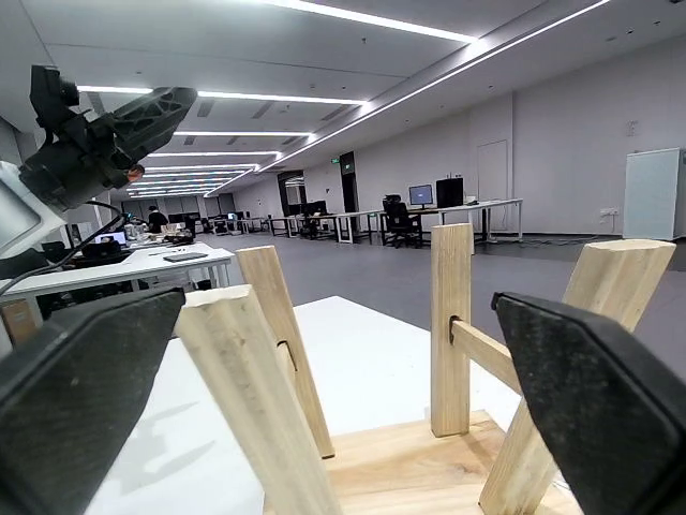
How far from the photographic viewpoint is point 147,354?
0.081 m

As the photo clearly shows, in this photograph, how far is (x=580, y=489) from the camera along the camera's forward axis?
0.064 m

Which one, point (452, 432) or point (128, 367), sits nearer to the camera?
point (128, 367)

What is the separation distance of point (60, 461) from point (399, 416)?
37.7 centimetres

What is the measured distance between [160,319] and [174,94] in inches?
11.77

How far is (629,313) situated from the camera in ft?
0.459

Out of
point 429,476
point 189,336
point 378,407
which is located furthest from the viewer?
point 378,407

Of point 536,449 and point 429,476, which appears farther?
point 429,476

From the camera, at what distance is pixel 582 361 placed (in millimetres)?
64

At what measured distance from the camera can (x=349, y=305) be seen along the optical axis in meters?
0.837

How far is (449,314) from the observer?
0.284 metres

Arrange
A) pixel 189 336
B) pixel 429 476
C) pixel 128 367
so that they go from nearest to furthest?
1. pixel 128 367
2. pixel 189 336
3. pixel 429 476

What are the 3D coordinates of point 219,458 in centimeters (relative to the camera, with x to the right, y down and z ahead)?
(-13.3, 20.0, 35.7)

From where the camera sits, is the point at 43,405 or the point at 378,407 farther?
the point at 378,407

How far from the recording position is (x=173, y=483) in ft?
1.080

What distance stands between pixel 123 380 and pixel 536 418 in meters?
0.096

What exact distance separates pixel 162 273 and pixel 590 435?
2.143 m

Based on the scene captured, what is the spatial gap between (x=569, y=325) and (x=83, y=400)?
94mm

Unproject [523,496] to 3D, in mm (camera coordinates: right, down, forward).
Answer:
(129, 156, 230)

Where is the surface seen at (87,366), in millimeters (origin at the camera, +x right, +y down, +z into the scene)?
(-46, 16, 59)

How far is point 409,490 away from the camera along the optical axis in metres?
0.277

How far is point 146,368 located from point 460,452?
12.49 inches

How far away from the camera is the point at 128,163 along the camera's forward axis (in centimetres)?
30.2
